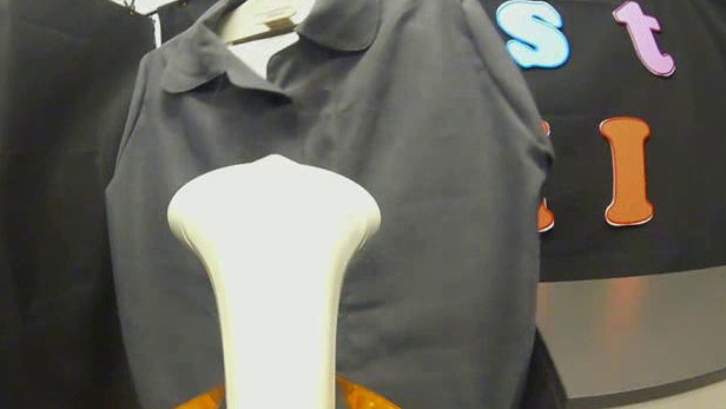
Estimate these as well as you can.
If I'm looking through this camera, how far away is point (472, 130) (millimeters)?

304 mm

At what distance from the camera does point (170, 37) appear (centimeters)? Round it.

122 cm

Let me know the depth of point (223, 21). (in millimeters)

397 mm

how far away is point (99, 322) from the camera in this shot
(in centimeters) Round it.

74 cm

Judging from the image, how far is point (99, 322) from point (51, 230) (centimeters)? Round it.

29 cm

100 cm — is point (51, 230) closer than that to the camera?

yes

